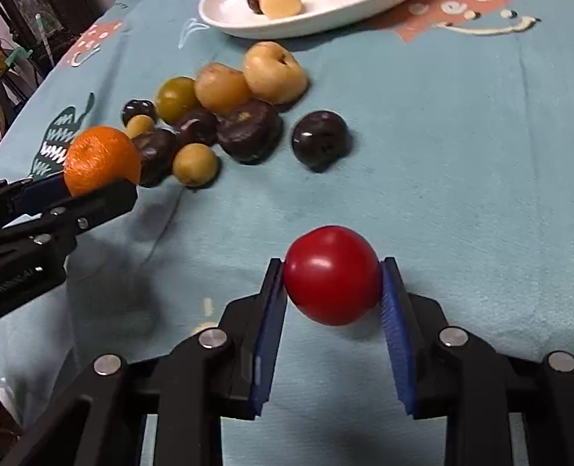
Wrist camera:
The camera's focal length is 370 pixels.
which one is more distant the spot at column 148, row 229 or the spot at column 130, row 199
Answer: The spot at column 148, row 229, it's more distant.
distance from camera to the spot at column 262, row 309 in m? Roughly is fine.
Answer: Around 0.09 metres.
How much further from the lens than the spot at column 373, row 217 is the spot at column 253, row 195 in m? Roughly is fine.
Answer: The spot at column 253, row 195 sits 0.04 metres further back.
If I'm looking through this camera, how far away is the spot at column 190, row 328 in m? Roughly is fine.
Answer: Its depth is about 0.18 metres.
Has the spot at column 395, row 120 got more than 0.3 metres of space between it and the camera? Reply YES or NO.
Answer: NO
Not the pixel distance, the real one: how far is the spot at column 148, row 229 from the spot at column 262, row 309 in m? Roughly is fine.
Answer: Straight line: 0.16 metres.
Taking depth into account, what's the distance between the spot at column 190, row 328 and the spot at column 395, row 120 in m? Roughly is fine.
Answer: roughly 0.16 metres
